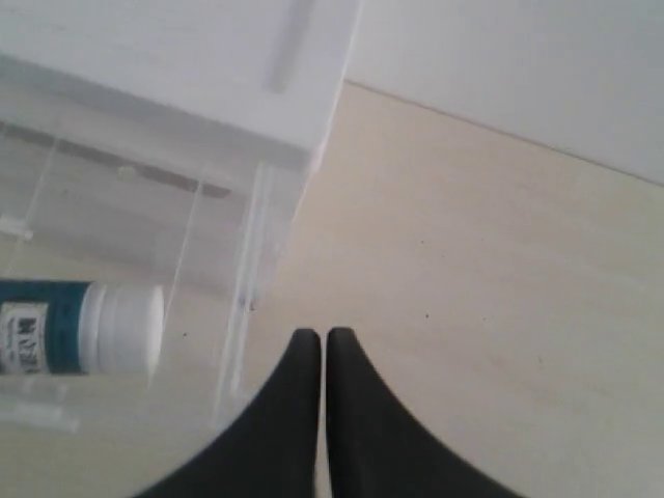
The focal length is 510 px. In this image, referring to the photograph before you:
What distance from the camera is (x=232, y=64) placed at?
0.189m

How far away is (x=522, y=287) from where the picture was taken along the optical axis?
0.452 meters

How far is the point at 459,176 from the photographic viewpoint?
488 mm

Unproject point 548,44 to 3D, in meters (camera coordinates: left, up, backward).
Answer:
(-0.176, 0.149, -0.417)

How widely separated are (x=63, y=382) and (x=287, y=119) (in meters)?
0.271

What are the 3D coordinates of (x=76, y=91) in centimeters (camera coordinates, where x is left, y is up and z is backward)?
(9.0, 4.8, -18.2)

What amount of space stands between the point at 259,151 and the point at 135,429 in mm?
248

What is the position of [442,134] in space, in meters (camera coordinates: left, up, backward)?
(-0.110, 0.093, -0.505)

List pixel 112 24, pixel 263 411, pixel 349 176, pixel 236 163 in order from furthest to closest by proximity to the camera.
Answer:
1. pixel 349 176
2. pixel 236 163
3. pixel 112 24
4. pixel 263 411

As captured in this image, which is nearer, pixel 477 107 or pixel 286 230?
pixel 286 230

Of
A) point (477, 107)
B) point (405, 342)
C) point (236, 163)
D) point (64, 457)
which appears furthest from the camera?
point (477, 107)

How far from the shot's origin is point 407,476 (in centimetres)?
6.3

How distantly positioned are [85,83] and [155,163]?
8.3 cm

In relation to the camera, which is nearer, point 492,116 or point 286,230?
point 286,230

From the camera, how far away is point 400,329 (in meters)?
0.413

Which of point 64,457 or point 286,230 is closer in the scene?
point 286,230

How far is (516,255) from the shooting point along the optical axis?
46.4 centimetres

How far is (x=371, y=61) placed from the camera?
0.479 meters

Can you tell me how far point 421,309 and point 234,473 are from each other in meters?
0.372

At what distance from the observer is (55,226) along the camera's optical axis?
0.354 m

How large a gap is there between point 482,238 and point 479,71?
15.0cm

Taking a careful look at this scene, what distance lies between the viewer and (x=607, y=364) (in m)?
0.439

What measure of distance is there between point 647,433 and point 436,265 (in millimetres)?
217
